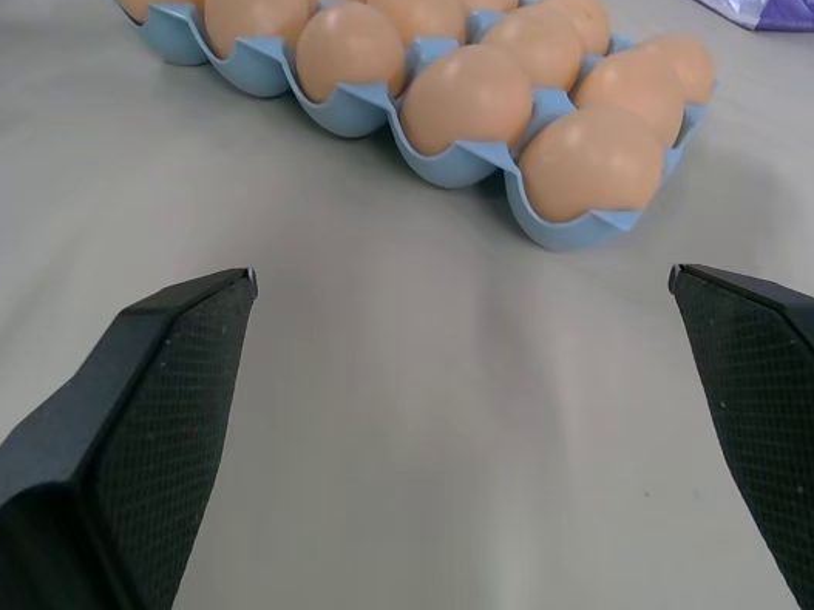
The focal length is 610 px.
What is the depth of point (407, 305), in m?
0.190
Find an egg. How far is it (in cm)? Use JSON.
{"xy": [470, 96], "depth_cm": 20.7}
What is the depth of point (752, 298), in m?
0.081
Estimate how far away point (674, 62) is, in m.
0.259
